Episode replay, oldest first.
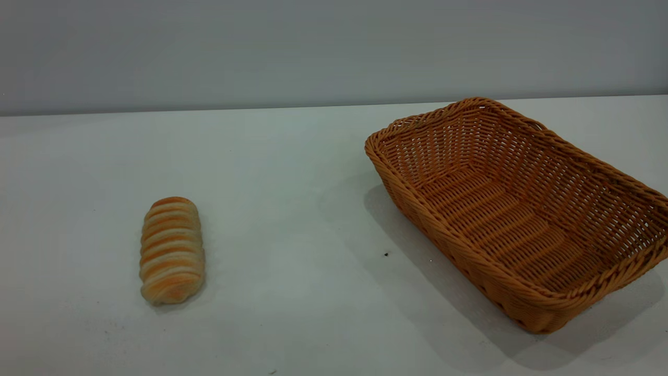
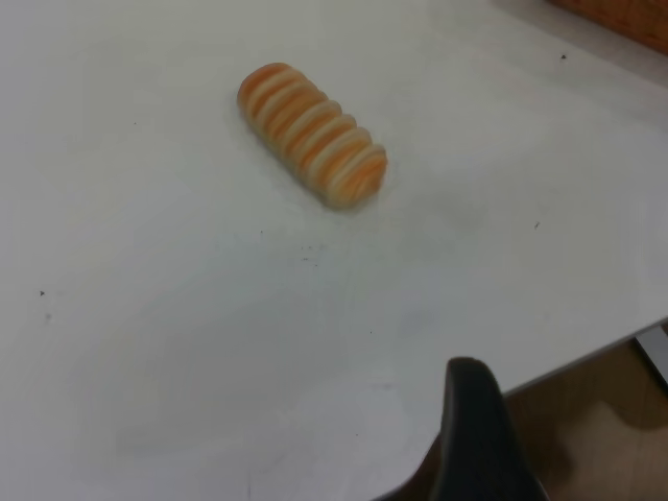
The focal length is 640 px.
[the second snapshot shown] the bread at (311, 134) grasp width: 5.9 cm.
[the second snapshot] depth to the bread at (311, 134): 45.9 cm.
